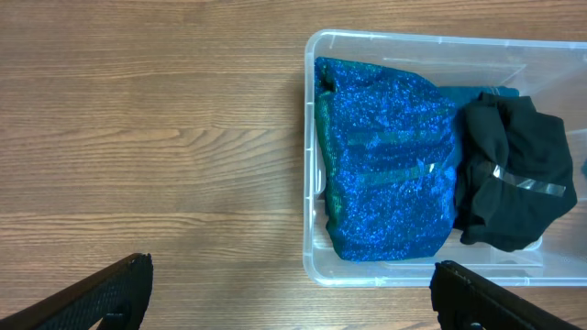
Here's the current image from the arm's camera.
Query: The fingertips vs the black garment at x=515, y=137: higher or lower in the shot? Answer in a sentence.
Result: In the shot, the fingertips appear lower than the black garment at x=515, y=137.
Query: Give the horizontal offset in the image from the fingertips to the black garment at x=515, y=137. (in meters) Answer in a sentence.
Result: The lateral move that lines the hand up with the black garment at x=515, y=137 is 0.259 m right.
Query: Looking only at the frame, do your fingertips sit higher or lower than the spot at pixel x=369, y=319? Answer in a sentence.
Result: The fingertips are higher in the frame.
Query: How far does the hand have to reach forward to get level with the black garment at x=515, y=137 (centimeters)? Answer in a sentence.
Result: Along where the gripper points, the separation between its tips and the black garment at x=515, y=137 is 25.6 cm.
